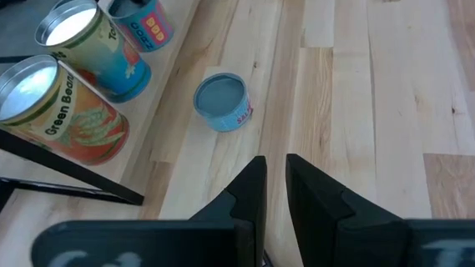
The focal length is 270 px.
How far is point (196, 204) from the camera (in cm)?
29.2
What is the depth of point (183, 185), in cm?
30.7
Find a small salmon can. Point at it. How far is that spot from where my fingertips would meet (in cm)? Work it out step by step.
Where the fingertips would meet: at (274, 166), depth ≈ 11.0 cm
Small salmon can: at (222, 103), depth ≈ 32.3 cm
Forward = object depth − fingertip depth = 32.3 − 11.0 = 21.3 cm
Right of the fingertips ≈ -4.2 cm
Down from the fingertips ≈ -3.8 cm
Total distance = √(forward² + right² + down²) = √(21.3² + (-4.2)² + (-3.8)²) = 22.0 cm
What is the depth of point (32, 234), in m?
0.317
